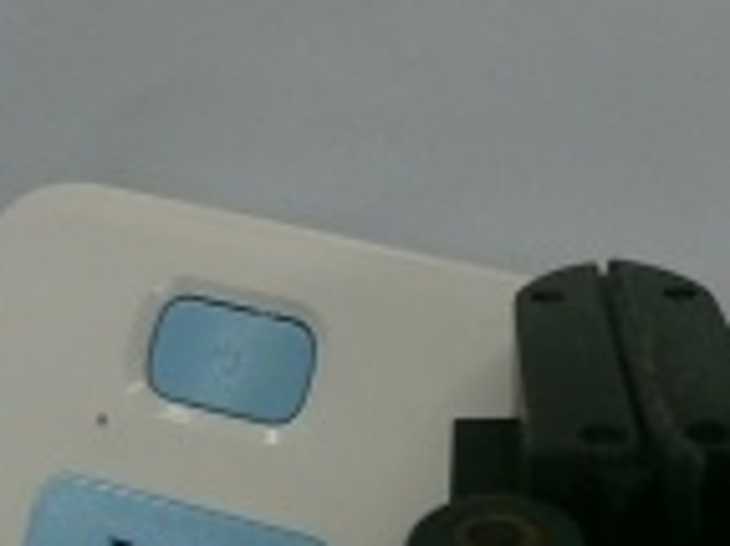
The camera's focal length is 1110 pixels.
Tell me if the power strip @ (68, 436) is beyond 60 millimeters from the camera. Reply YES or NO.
YES.
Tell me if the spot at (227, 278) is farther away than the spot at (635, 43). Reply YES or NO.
NO.
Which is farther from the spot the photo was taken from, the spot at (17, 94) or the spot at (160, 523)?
The spot at (17, 94).
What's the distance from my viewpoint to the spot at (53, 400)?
125 millimeters.
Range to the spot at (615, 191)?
143 millimeters.
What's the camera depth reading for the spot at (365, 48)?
154 millimeters.
